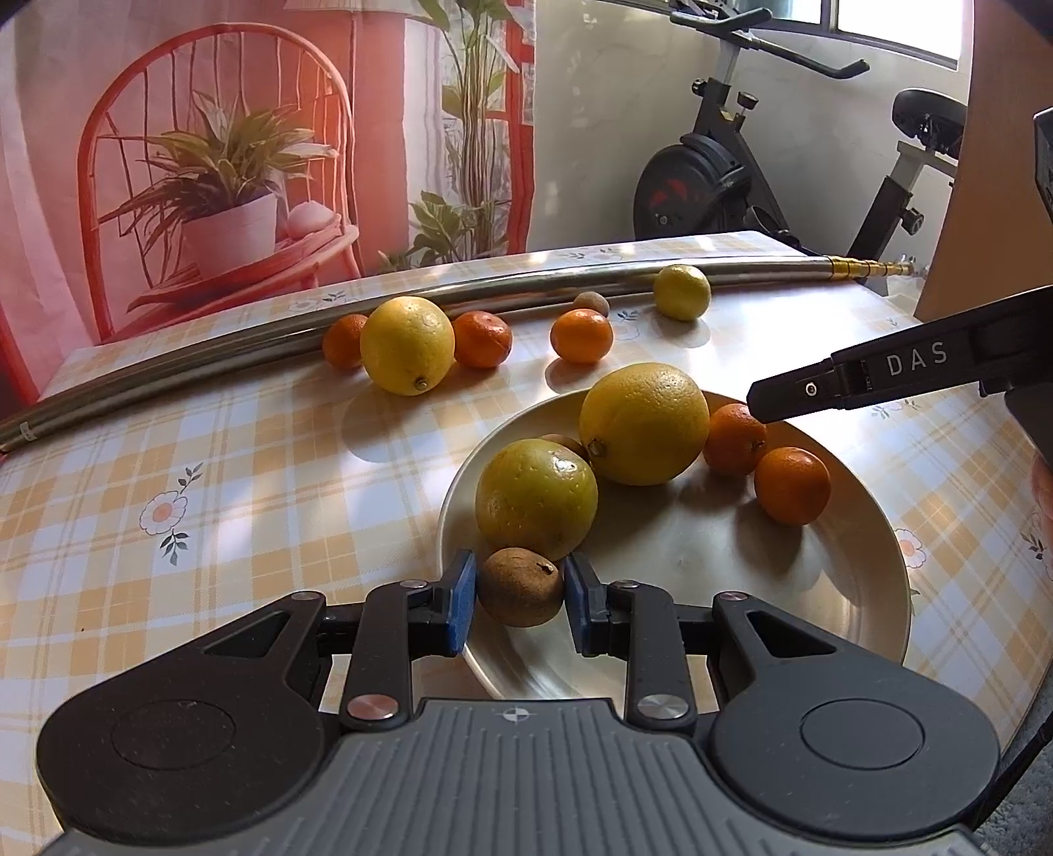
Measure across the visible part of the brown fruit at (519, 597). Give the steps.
Physical span ≈ 2.3 cm
Edges: (519, 548), (519, 626)
Apparent span = 626 - 548 = 78 px
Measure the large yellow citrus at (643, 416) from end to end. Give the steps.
Physical span ≈ 5.4 cm
Edges: (643, 363), (643, 484)
Apparent span = 484 - 363 = 121 px
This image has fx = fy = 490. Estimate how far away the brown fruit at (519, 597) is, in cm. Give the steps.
Distance from the camera = focal length × physical span / apparent span = 490 × 2.3 / 78 = 14.4 cm
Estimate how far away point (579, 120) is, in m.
1.248
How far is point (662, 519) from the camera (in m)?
0.210
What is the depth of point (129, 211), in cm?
37.4
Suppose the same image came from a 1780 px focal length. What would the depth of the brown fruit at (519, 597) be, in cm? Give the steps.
Distance from the camera = focal length × physical span / apparent span = 1780 × 2.3 / 78 = 52.5 cm
